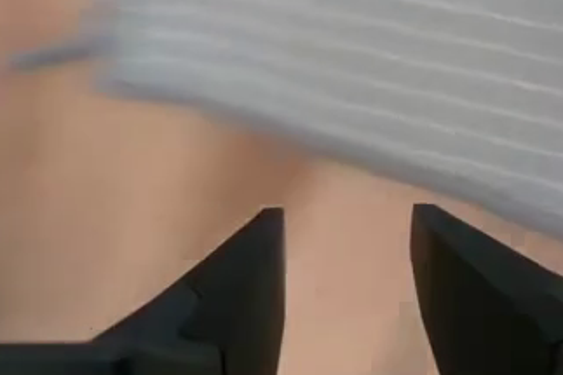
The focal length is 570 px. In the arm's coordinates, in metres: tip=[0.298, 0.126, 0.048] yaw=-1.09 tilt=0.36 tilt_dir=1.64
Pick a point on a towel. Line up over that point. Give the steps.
Towel: at (480, 21)
Where the gripper would land: (392, 162)
Gap right in the picture ≈ 0.021 m
Gap up in the picture ≈ 0.040 m
Picture right, in the arm's axes = (cos(yaw), sin(yaw)) = (cos(-1.09), sin(-1.09)) = (0.462, -0.887)
Picture up, in the arm's axes = (-sin(yaw), cos(yaw)) = (0.887, 0.462)
Move = gap right × picture right + gap up × picture up = 0.021 × (0.462, -0.887) + 0.040 × (0.887, 0.462) = (0.045, 0.000) m
New position = tip + move = (0.298, 0.126) + (0.045, 0.000) = (0.343, 0.126) m
Distance to move = √(0.045² + 0.000²) = 0.045 m
Lined up already (within 0.02 m)? 0.045 ≥ 0.02, so no
